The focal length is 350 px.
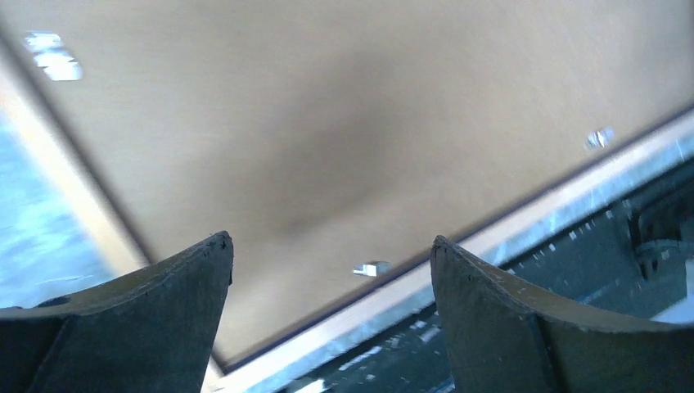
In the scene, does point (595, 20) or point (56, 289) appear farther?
point (595, 20)

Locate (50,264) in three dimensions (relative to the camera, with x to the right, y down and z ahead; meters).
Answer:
(-0.156, 0.035, 0.184)

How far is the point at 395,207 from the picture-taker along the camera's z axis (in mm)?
232

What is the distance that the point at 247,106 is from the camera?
0.641 ft

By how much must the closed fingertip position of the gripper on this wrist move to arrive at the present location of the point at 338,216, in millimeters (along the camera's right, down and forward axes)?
(1, -6, 73)

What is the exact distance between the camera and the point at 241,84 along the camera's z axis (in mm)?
192

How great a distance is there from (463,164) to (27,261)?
0.848ft

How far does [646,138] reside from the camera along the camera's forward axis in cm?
28.3

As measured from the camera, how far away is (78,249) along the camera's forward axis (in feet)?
0.613

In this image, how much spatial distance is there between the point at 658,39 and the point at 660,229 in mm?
153

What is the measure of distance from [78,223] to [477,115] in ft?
0.802

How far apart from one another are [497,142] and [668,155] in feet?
0.564

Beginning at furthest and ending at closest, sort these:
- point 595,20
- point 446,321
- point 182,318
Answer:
point 595,20 > point 446,321 > point 182,318

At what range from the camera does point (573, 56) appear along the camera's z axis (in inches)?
9.79

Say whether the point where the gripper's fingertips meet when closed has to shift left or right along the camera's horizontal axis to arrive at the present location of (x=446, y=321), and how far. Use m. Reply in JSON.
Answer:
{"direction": "right", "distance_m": 0.042}

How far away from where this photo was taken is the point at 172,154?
190 millimetres

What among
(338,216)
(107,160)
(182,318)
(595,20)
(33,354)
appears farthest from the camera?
(595,20)

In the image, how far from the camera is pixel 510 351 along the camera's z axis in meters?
0.077

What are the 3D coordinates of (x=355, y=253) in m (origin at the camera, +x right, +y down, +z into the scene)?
(0.006, 0.036, 0.231)

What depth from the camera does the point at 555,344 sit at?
2.37 inches

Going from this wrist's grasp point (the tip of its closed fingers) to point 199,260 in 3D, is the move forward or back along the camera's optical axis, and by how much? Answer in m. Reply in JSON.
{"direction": "back", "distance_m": 0.036}

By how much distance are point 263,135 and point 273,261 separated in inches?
3.00

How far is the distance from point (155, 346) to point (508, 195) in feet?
0.786

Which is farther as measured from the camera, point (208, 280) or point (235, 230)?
point (235, 230)

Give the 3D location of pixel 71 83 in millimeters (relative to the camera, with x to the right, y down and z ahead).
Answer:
(-135, -57, 172)

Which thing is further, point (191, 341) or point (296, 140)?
point (296, 140)

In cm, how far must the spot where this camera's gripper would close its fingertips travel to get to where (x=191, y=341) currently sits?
6.4
